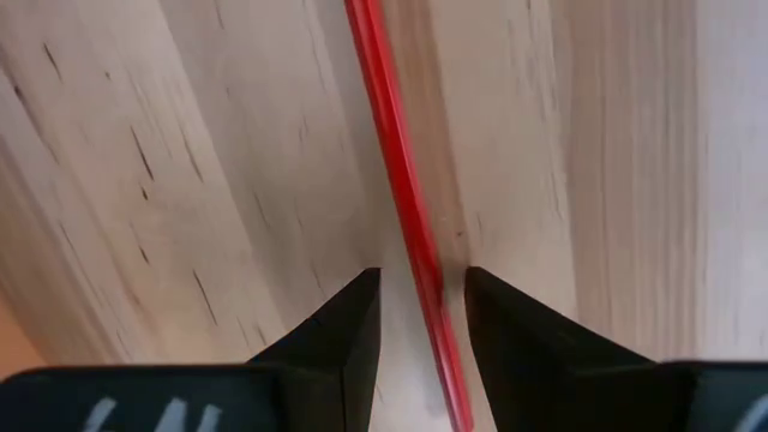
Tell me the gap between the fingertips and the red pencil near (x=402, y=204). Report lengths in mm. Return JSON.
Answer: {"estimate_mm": 23}
